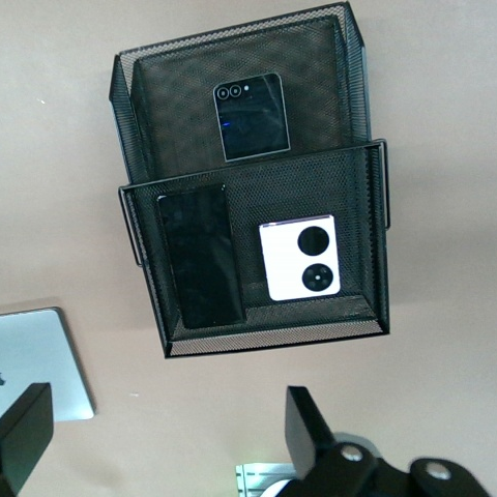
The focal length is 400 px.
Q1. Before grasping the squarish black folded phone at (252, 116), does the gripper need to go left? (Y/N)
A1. N

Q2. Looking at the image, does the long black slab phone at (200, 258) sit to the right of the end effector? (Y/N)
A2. Y

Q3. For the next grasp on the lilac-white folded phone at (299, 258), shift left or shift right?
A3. right

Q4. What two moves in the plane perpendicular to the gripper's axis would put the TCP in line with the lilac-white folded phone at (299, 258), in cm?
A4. 11.6 centimeters right, then 2.2 centimeters up

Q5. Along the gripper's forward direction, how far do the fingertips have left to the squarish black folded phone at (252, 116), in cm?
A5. 28.3 centimeters

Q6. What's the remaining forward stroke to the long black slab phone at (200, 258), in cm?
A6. 27.8 centimeters

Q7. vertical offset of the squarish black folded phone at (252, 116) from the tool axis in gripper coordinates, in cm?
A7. 17.0 centimeters up

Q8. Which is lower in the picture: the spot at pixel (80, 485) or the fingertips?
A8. the spot at pixel (80, 485)

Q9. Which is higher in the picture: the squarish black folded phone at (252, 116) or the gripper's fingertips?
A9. the squarish black folded phone at (252, 116)

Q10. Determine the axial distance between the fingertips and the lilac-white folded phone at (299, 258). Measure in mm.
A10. 251 millimeters

